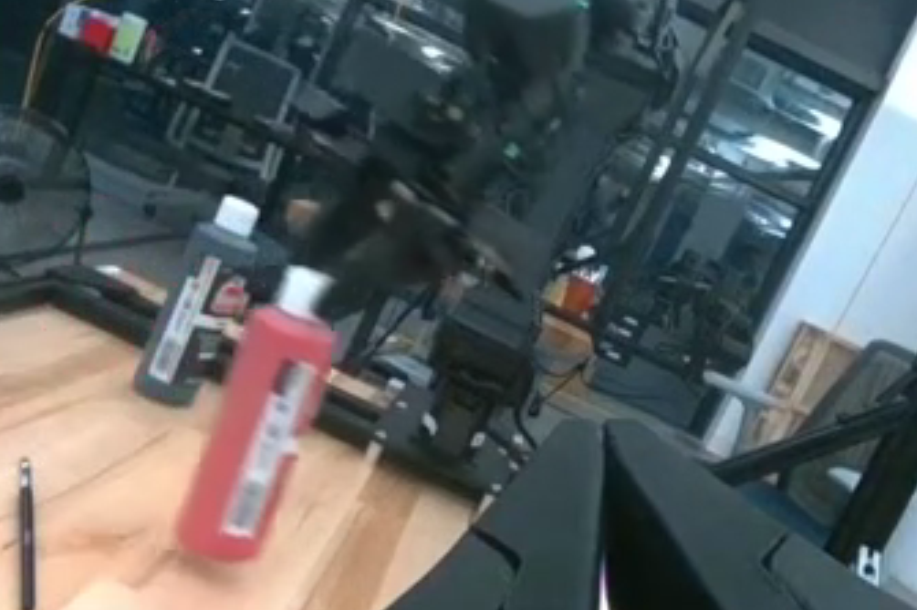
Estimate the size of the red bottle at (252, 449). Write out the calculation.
Physical size ≈ 16.4 cm
Edges: (216, 558), (312, 270)
Apparent size = sqrt((312 - 216)^2 + (558 - 270)^2) = 304 px
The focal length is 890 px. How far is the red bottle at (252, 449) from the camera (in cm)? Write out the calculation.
Distance = focal length * physical size / apparent size = 890 * 16.4 / 304 = 48.0 cm
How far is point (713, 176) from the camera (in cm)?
431.5
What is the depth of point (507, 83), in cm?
47.6
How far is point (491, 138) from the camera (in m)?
0.487
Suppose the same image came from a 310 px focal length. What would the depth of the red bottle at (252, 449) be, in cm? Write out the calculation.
Distance = focal length * physical size / apparent size = 310 * 16.4 / 304 = 16.7 cm
